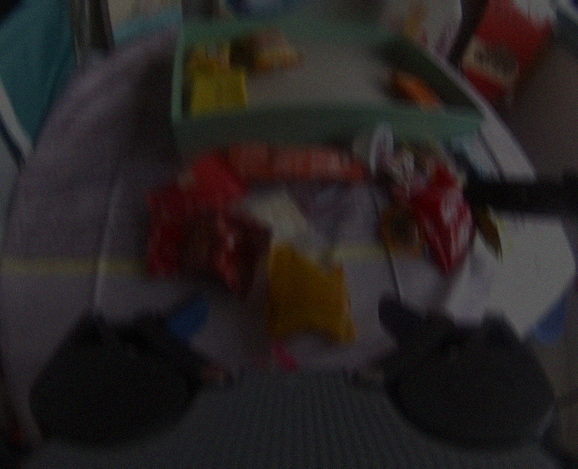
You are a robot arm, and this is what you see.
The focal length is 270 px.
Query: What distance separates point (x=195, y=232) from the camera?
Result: 0.176 m.
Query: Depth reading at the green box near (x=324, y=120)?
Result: 0.222 m.
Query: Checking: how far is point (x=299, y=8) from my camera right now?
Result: 0.398 m.
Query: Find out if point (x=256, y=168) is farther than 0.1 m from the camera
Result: Yes.
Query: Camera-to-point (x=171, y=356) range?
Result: 0.066 m.
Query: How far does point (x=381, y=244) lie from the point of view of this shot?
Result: 0.218 m.
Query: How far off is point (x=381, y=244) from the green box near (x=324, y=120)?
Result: 0.119 m.
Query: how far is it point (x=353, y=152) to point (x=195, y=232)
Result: 0.167 m.
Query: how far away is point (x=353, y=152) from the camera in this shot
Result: 0.251 m.
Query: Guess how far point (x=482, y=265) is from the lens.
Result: 0.223 m.
